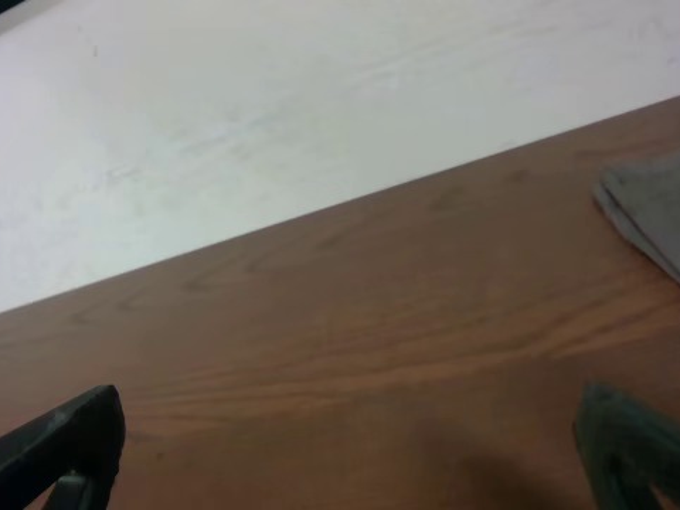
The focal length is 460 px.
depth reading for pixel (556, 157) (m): 0.51
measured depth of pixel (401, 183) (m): 0.60
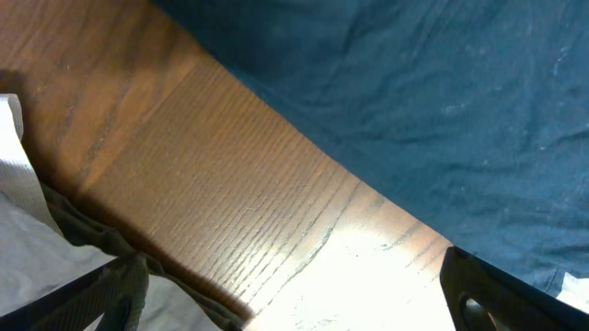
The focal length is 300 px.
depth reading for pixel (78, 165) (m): 0.21
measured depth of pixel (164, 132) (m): 0.21
